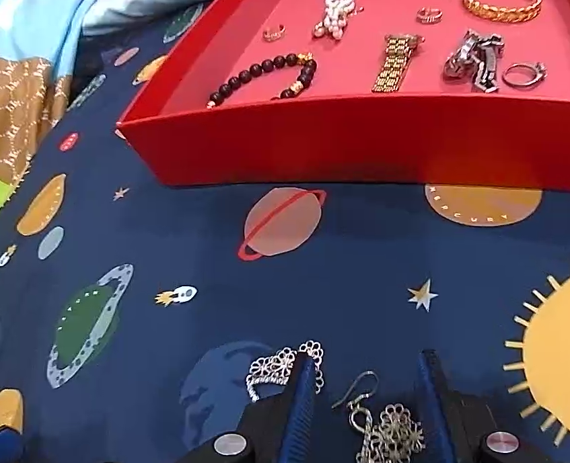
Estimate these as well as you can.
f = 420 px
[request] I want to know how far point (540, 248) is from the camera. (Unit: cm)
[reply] Around 13.4cm.
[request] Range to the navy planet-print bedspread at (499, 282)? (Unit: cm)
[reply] The camera is 13.3cm from the navy planet-print bedspread at (499, 282).
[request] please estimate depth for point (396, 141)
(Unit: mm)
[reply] It's roughly 150mm from the lens.
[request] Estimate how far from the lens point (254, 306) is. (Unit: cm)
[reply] It's 16.4cm away.
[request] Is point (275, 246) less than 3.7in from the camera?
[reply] no
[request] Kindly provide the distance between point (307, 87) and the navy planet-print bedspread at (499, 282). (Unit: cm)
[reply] Best guess: 15.6cm.
